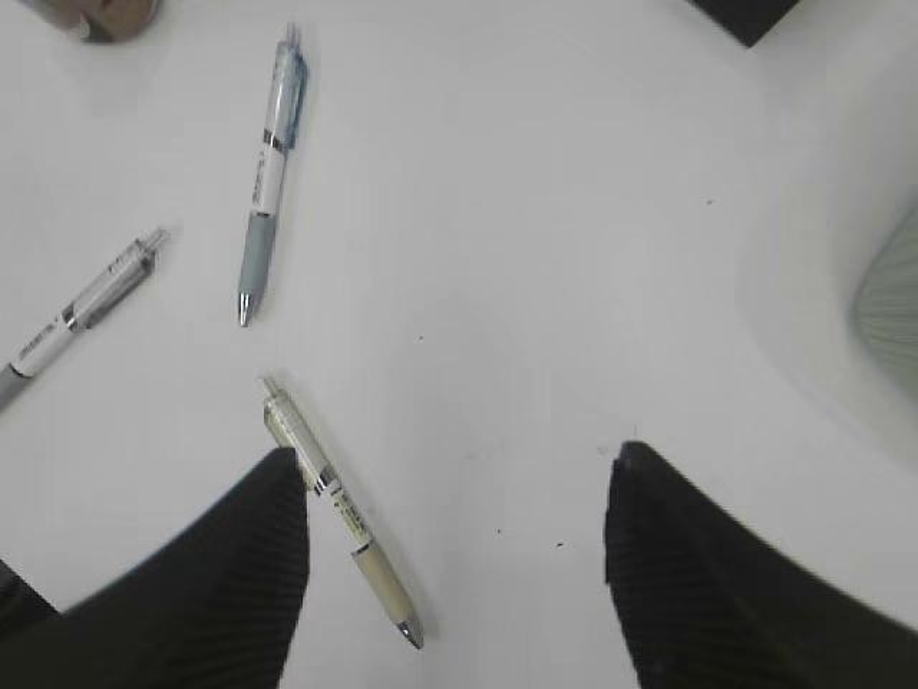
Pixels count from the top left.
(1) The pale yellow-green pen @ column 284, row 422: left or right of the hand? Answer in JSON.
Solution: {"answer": "left"}
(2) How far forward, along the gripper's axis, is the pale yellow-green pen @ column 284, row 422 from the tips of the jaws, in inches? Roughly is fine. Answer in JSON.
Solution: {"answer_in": 7}
